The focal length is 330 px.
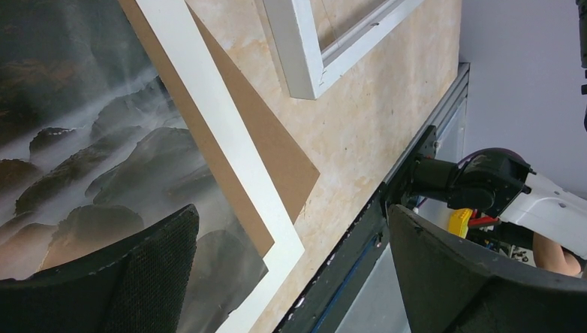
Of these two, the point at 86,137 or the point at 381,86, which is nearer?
the point at 86,137

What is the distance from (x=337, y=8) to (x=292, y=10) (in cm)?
9.2

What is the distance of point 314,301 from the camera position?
38.0 cm

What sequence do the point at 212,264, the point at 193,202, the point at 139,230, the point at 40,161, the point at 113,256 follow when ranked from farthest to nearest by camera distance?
the point at 212,264 > the point at 193,202 > the point at 139,230 > the point at 40,161 > the point at 113,256

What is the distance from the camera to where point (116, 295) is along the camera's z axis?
0.079 m

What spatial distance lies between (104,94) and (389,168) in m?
0.393

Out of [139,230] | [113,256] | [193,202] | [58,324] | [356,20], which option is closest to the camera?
[58,324]

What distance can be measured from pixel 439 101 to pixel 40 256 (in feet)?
1.977

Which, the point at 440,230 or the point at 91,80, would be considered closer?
the point at 440,230

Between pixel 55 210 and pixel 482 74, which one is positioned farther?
pixel 482 74

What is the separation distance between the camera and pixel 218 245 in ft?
0.778

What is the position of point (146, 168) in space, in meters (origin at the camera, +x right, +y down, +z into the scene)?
(-0.082, 0.001, 0.181)

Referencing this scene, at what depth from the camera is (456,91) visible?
649 millimetres

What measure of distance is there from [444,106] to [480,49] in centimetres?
15.8

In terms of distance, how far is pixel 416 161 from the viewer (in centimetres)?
50.5

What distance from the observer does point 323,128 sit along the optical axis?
1.033 ft

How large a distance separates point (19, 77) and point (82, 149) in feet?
0.124

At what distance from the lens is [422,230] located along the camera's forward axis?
0.111 meters

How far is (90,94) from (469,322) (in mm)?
173

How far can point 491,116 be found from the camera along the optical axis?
71.8 cm

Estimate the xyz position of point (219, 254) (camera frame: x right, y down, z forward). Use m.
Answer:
(-0.055, 0.065, 0.240)

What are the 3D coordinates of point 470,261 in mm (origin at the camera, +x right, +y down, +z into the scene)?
(46, 25, 83)

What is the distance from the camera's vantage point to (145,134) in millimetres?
176
